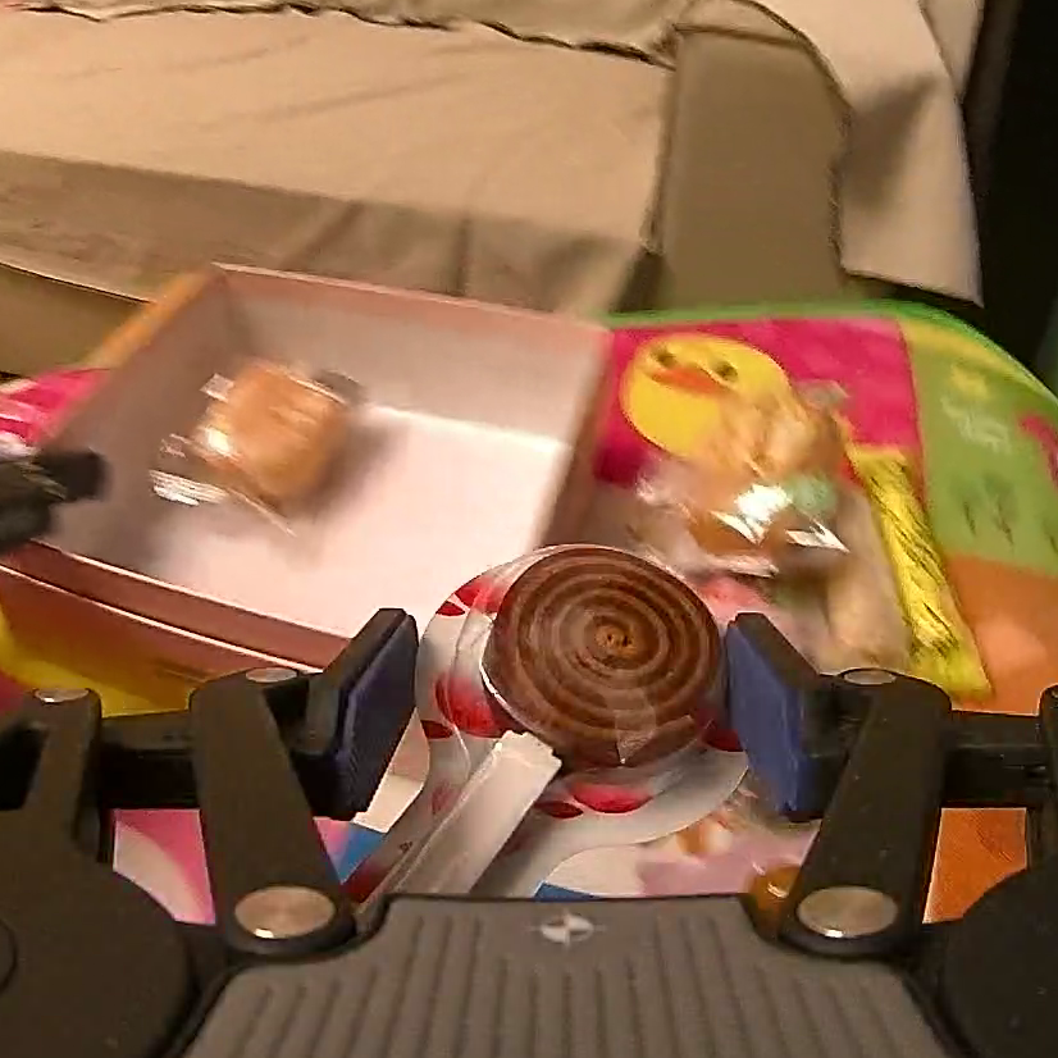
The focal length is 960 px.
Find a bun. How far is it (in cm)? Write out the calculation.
Position in the image: (278, 431)
Edge pixels: (212, 399), (334, 472)
Apparent size = sqrt((334 - 212)^2 + (472 - 399)^2) = 142 px
Physical size: about 6.4 cm
Depth = focal length * physical size / apparent size = 960 * 6.4 / 142 = 43.3 cm
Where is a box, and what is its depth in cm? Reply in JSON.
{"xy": [347, 310], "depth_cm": 43.9}
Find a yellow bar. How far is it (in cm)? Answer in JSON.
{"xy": [919, 579], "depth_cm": 37.7}
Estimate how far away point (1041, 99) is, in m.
1.095
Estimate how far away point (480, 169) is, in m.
0.960
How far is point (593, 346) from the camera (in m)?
0.424
